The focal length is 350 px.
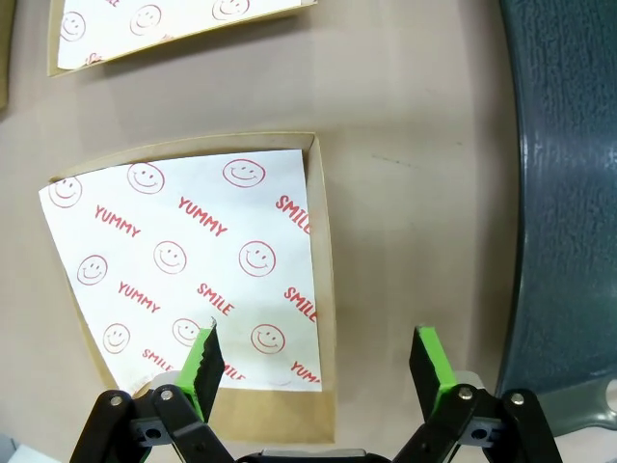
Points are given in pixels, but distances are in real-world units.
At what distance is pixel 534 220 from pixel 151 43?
19.4 centimetres

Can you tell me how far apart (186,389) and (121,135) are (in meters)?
0.125

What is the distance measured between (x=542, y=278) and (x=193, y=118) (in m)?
0.183

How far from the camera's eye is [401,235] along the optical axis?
0.494ft

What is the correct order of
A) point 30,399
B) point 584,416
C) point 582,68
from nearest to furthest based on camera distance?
point 582,68 → point 584,416 → point 30,399

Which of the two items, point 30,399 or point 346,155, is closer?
point 346,155

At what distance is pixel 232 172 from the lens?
143 mm

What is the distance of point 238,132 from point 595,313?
211 mm

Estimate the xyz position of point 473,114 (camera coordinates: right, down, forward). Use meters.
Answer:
(0.070, -0.055, 0.135)

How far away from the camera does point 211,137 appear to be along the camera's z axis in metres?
0.145

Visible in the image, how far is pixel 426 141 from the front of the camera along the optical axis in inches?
5.52

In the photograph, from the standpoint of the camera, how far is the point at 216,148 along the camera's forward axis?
0.141 meters

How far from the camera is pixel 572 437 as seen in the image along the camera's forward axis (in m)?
0.166

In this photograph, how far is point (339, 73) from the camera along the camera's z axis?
0.136 m

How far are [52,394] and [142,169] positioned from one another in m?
0.224

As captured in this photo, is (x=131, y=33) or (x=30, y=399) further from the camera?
(x=30, y=399)

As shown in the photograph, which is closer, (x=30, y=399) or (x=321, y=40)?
(x=321, y=40)

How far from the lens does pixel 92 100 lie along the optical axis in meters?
0.146

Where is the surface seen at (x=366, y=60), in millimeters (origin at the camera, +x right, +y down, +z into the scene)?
(23, -76, 134)

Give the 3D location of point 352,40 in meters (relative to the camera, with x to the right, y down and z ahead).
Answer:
(0.017, -0.085, 0.132)

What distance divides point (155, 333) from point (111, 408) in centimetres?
10.4

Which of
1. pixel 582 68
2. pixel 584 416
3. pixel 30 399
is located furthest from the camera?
pixel 30 399

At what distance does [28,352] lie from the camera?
201 mm
